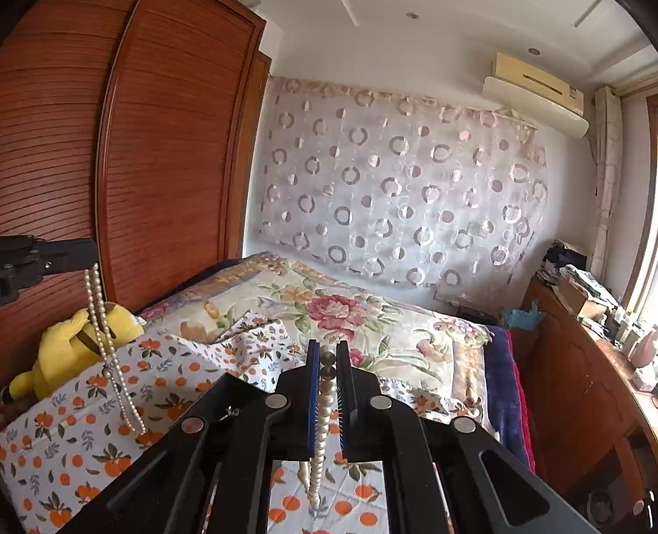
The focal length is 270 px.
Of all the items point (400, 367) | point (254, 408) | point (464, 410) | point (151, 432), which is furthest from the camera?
point (400, 367)

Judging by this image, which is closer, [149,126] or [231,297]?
[149,126]

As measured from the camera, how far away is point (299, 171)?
2.110 m

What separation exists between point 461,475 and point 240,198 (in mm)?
2394

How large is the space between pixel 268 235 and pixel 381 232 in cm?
100.5

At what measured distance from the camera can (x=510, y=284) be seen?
1760mm

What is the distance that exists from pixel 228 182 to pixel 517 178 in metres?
1.926

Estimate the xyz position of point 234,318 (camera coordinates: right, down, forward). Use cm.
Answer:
(-36.4, 19.6, 97.5)

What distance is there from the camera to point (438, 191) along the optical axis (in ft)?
5.927

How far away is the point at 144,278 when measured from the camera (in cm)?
91.0

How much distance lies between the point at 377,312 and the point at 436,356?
0.356 metres

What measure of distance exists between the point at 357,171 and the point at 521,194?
127.4 centimetres

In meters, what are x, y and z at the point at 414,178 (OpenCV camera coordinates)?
(0.624, -0.658, 1.843)

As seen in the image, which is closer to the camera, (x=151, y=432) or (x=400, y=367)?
(x=151, y=432)

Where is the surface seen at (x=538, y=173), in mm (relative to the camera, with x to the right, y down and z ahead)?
(1556, -727, 1470)

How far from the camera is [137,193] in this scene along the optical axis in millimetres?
778

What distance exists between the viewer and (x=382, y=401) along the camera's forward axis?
2.99 inches

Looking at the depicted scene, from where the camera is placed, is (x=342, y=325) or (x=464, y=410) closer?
(x=464, y=410)

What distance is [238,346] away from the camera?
32.18 inches

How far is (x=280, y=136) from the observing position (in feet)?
6.779

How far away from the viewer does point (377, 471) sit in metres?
0.280

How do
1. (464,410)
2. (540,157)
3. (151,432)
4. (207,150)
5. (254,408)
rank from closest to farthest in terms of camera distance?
(254,408) < (151,432) < (464,410) < (207,150) < (540,157)

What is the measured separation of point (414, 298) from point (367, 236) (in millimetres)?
623
